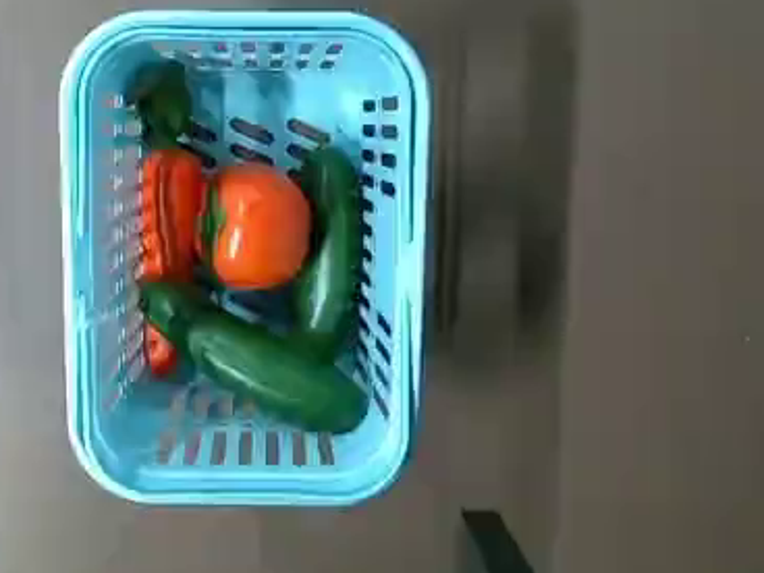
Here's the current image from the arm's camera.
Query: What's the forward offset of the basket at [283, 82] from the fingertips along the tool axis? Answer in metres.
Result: 0.434
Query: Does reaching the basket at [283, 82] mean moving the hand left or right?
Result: right
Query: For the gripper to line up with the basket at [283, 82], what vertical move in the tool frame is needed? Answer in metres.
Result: up: 0.115
